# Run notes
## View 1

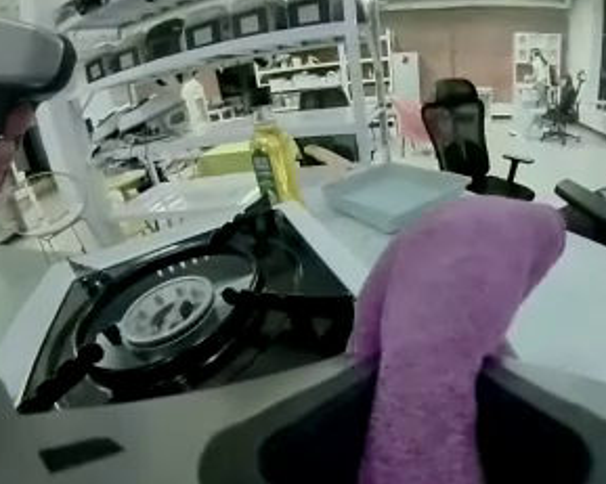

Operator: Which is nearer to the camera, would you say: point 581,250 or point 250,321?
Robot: point 250,321
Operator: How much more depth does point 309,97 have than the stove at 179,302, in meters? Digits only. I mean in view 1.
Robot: 1.732
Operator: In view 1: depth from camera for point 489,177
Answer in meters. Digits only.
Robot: 1.863
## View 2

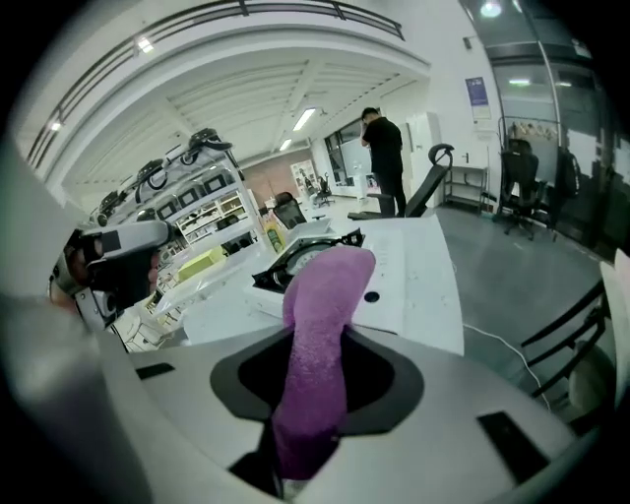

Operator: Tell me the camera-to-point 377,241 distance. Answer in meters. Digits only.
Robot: 0.319
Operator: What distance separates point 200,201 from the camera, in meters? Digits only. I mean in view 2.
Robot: 1.088
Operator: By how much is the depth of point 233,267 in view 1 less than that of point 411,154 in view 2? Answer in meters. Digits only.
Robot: 1.872
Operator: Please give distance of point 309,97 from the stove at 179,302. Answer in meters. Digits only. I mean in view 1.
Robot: 1.983
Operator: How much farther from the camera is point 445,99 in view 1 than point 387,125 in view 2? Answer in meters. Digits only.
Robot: 0.421
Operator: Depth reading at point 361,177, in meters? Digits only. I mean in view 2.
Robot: 3.965
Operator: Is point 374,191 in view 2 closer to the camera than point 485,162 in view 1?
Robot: No.
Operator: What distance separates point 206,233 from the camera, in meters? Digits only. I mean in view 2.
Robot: 5.386
